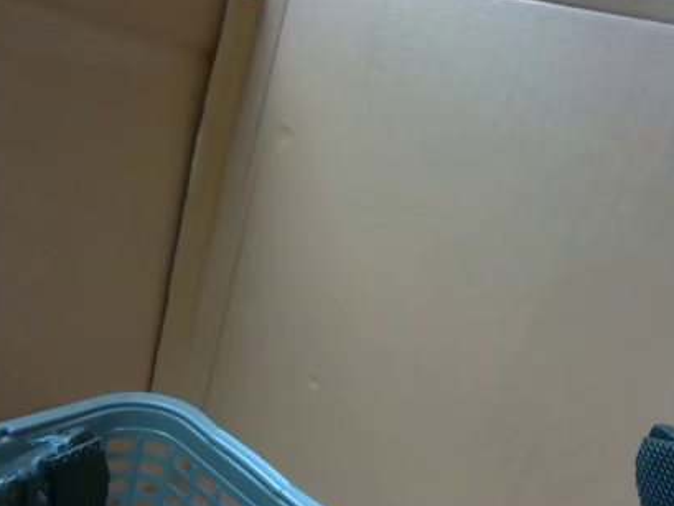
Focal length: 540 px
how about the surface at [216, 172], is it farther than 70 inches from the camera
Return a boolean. False
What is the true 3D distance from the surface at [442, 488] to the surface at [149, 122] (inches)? 22.4
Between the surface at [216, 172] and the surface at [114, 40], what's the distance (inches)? 8.1
